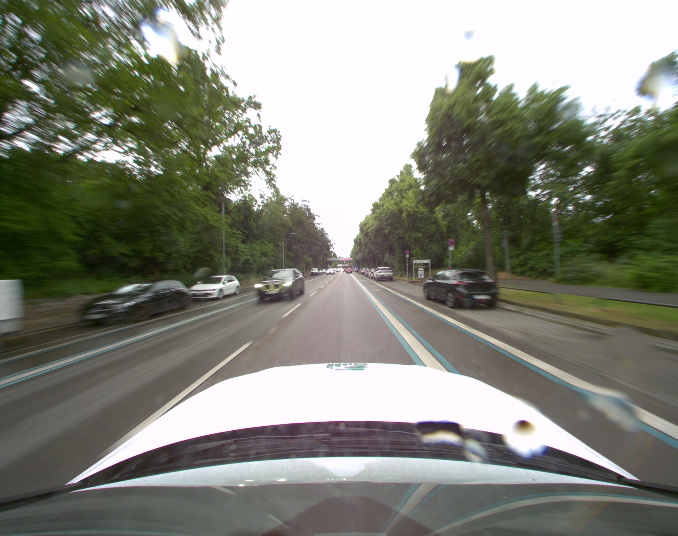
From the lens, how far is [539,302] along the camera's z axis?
811 centimetres

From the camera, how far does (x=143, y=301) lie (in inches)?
363

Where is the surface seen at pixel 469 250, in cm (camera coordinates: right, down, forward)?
(1314, -162, 2657)

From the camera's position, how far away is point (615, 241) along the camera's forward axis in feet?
55.9

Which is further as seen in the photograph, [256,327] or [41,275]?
[41,275]

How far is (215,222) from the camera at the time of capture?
20.7 meters

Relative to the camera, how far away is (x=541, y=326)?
20.6 ft

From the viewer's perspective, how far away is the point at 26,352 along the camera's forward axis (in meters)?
5.54

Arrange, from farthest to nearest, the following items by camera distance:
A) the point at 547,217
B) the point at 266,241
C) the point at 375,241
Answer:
1. the point at 375,241
2. the point at 266,241
3. the point at 547,217

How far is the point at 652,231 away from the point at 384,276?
19.4 meters

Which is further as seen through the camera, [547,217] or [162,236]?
[547,217]

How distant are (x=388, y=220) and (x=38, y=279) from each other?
921 inches

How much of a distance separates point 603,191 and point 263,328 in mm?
24130

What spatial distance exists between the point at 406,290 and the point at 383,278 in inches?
496

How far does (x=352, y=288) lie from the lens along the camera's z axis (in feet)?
63.5

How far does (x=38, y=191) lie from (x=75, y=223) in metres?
1.44

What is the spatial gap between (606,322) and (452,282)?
417cm

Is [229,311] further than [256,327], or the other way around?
[229,311]

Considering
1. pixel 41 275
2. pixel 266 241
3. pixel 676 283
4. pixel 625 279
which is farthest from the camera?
pixel 266 241

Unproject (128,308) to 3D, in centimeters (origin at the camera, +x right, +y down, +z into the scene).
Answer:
(-738, 143, 869)

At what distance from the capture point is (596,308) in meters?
6.56

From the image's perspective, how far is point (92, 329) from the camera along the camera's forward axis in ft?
26.2

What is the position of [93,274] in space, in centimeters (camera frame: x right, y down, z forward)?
(-1447, 46, 1467)
